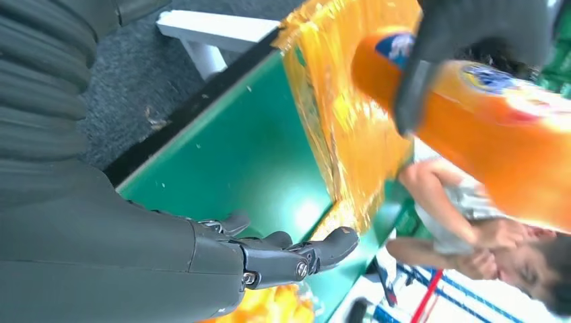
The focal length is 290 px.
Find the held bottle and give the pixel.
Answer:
[499,134]

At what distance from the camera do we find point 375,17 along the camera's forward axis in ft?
1.178
